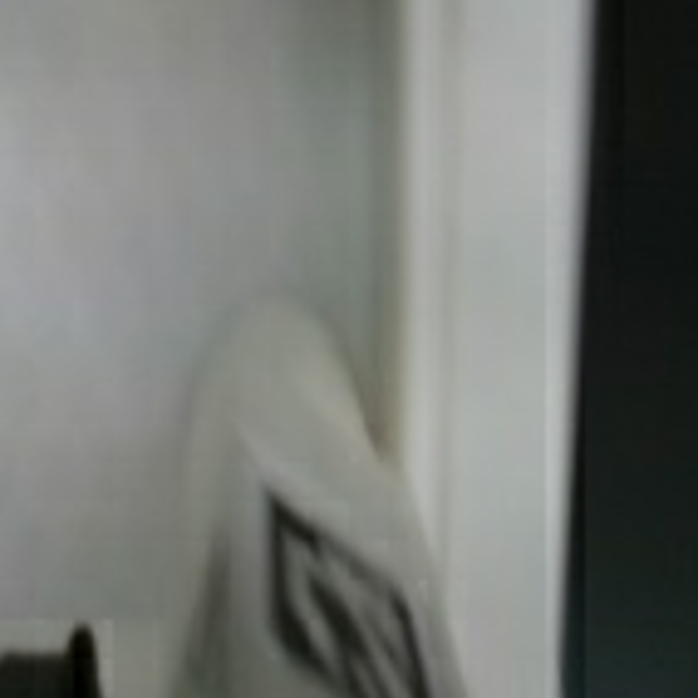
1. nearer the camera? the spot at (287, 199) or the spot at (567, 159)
the spot at (567, 159)
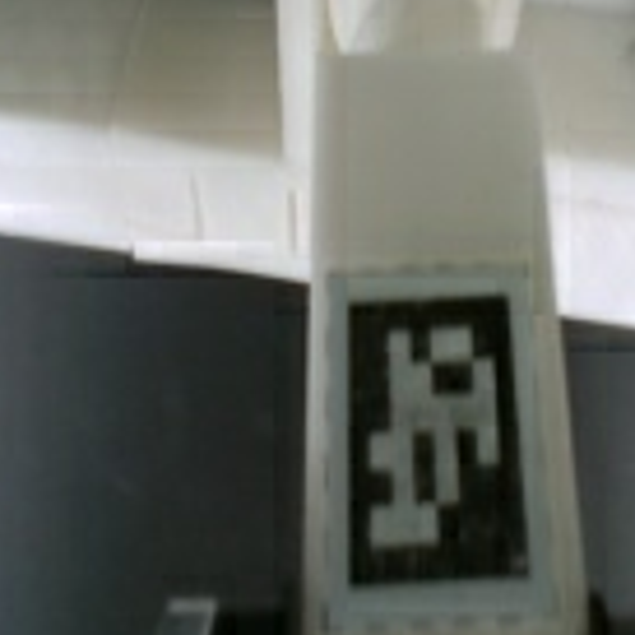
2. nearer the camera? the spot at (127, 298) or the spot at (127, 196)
the spot at (127, 196)
